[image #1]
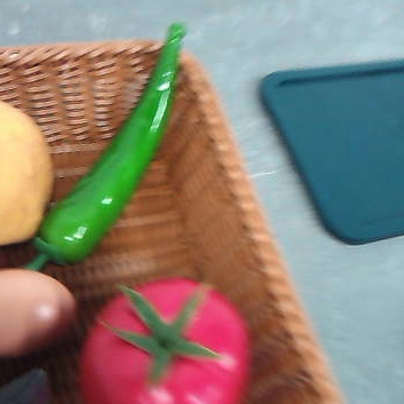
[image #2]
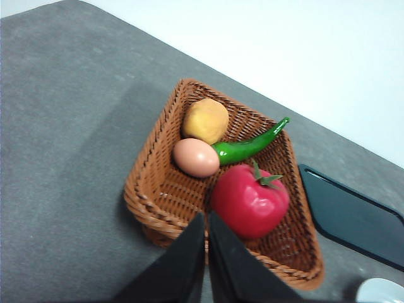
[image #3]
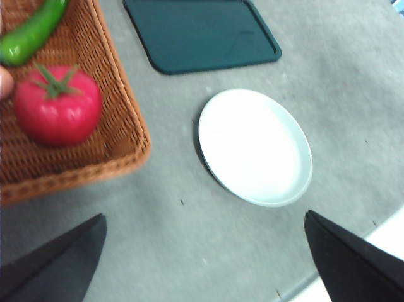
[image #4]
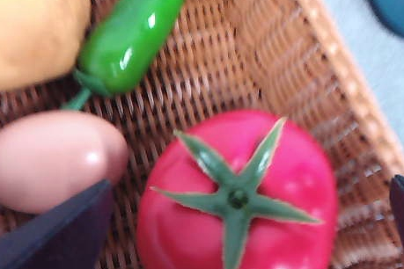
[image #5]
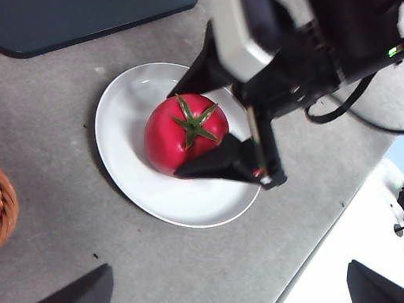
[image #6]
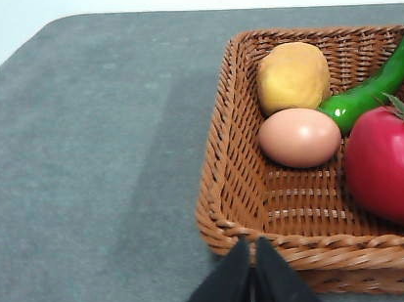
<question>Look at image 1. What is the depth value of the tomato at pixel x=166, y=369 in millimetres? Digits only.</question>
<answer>220</answer>
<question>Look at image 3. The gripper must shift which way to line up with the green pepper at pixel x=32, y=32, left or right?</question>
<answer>left</answer>
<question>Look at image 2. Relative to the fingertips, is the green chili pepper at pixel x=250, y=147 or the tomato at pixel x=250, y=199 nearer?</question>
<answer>tomato</answer>
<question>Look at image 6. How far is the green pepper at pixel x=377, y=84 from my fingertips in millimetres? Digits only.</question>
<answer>286</answer>
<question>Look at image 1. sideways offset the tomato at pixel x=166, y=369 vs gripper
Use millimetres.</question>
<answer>left: 28</answer>
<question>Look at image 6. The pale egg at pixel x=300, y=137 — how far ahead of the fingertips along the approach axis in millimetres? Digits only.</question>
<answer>184</answer>
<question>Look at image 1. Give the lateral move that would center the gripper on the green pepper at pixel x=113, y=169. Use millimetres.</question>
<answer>left: 70</answer>
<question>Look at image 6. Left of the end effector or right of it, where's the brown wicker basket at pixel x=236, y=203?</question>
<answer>left</answer>
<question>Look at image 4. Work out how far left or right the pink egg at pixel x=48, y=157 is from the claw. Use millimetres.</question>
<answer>left: 85</answer>
